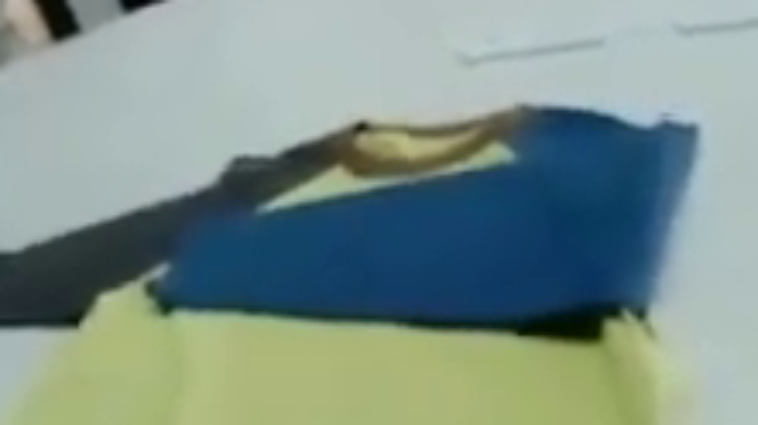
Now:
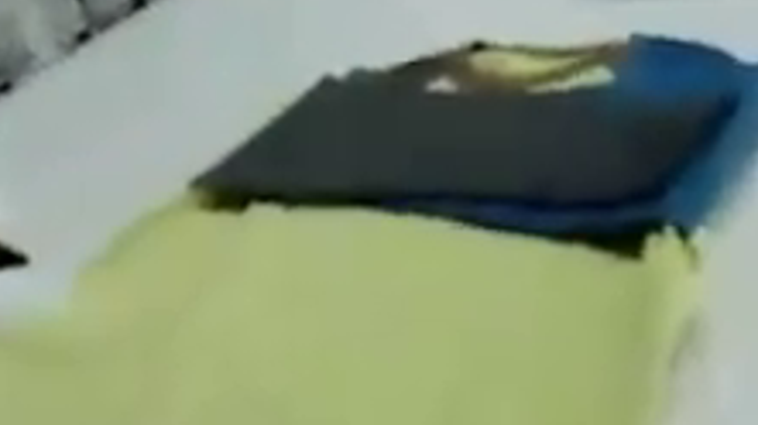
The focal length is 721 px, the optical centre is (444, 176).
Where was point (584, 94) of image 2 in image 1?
[492, 176]
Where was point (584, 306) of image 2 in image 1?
[565, 396]
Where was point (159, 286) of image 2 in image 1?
[105, 424]
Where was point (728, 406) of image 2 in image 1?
out of view
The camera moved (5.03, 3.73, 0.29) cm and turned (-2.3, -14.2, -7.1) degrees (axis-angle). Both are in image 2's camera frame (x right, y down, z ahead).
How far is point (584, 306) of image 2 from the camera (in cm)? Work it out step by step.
Same point in image 1: (565, 396)
Lens distortion: too large to triangulate
Depth ≈ 24.4 cm
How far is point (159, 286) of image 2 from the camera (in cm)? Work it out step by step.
Same point in image 1: (105, 424)
Lens distortion: too large to triangulate
Depth ≈ 36.0 cm
